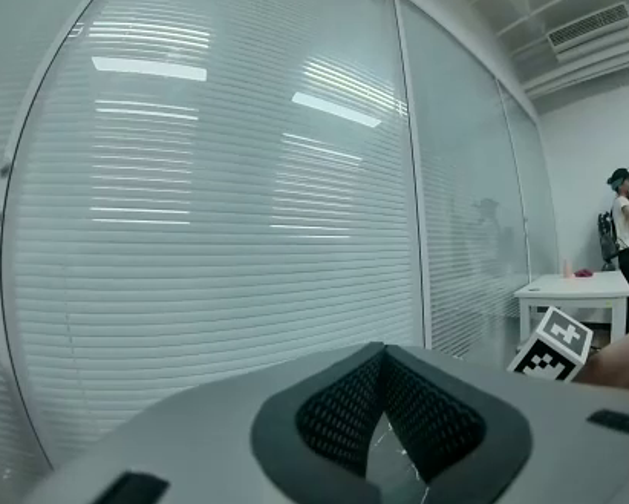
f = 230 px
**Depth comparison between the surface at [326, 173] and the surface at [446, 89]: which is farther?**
surface at [446, 89]

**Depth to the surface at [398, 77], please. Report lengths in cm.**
71.7

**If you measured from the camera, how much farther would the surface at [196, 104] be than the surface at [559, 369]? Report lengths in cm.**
32.7

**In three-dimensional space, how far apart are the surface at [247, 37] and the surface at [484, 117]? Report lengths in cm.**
130.8

